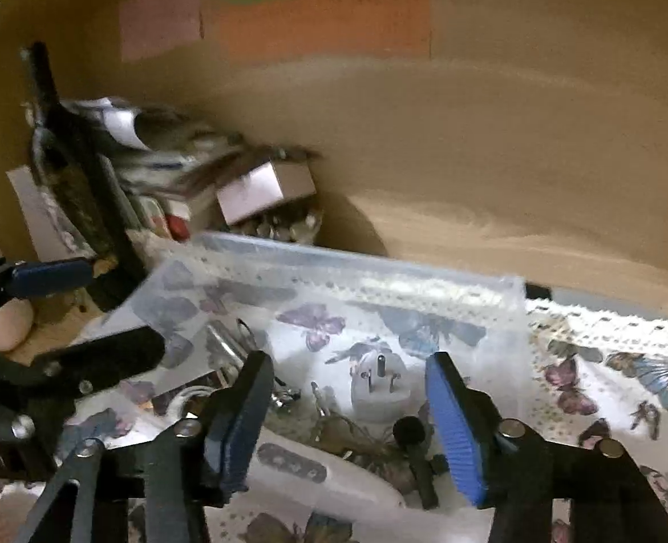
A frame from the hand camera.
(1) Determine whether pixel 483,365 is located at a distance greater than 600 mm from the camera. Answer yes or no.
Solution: No
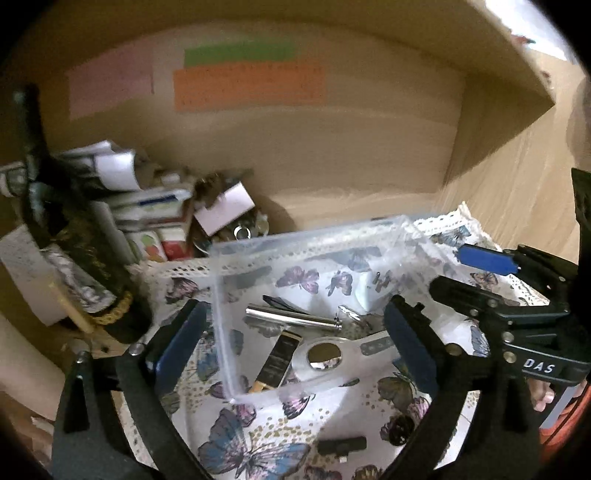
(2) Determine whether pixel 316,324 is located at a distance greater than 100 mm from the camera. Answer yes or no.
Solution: Yes
